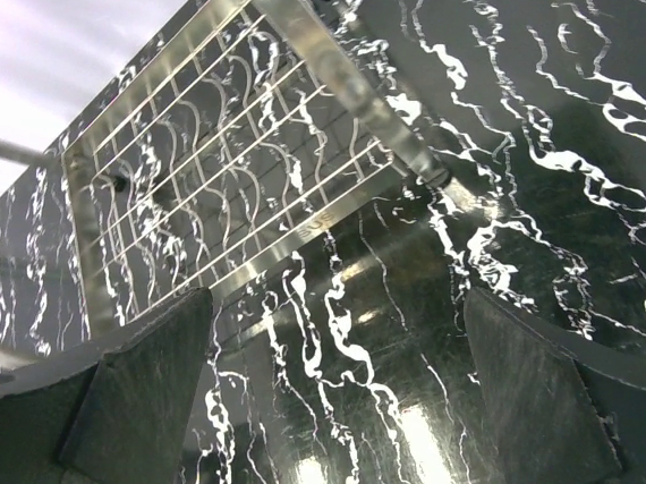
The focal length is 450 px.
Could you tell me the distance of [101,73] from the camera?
674mm

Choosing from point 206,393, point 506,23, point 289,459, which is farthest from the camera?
point 206,393

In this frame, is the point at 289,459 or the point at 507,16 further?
the point at 289,459

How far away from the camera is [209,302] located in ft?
0.498

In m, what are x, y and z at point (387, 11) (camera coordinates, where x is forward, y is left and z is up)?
(0.426, -0.062, 0.224)

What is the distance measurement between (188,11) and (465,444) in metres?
0.616

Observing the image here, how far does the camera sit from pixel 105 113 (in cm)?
55.3

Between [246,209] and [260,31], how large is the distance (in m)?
0.215

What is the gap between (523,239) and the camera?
323 mm

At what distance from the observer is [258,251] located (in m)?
0.460

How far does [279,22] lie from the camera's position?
22.4cm

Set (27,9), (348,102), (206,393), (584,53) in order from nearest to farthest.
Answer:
(348,102) → (584,53) → (206,393) → (27,9)

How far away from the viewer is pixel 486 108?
13.97 inches

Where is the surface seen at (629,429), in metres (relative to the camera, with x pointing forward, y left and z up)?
(0.062, -0.045, -0.027)

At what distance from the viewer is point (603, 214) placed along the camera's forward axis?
0.296m

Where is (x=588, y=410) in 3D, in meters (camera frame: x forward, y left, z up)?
(0.073, -0.045, -0.029)

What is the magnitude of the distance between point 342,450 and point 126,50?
61.6 centimetres

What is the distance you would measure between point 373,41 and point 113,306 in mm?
448

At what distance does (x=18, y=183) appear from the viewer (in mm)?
793

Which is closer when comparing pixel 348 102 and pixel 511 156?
pixel 348 102

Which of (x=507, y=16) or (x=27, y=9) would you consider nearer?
(x=507, y=16)

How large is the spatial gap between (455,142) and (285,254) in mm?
181

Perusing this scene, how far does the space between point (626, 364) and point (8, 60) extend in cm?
76.4
